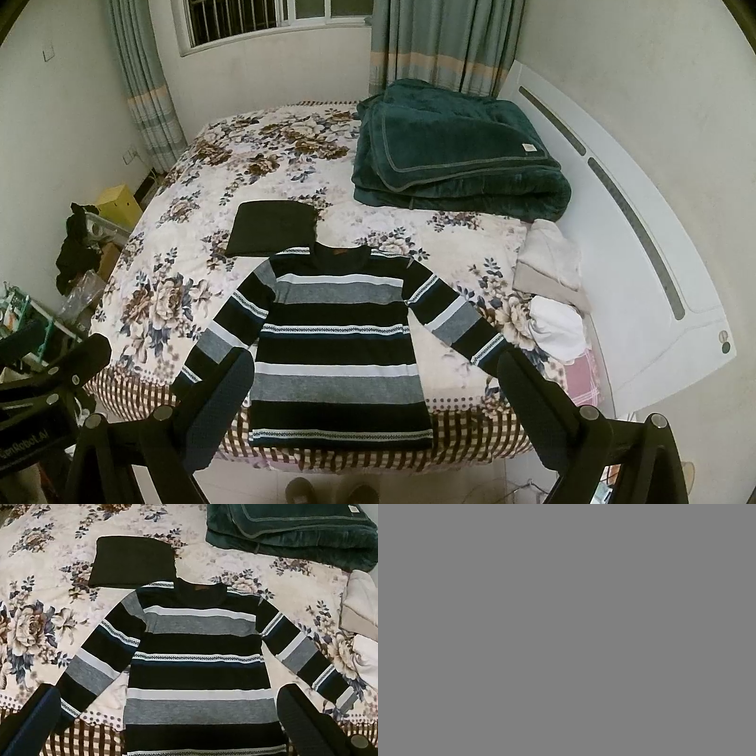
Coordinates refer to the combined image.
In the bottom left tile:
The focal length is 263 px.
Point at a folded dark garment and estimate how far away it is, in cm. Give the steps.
Position in the image: (131, 569)
Edge pixels: (94, 561), (174, 564)
Size in the image = sqrt((174 - 94)^2 + (564 - 561)^2) = 80 px
Actual size: about 30.1 cm
Distance from the camera = focal length * actual size / size in the image = 263 * 30.1 / 80 = 99.0 cm
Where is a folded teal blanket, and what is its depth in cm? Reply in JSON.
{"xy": [285, 511], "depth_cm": 89.7}
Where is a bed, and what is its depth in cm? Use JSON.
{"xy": [63, 540], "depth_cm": 104.4}
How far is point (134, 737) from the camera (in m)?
0.64
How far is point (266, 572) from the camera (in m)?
1.00
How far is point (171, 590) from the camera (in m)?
0.90
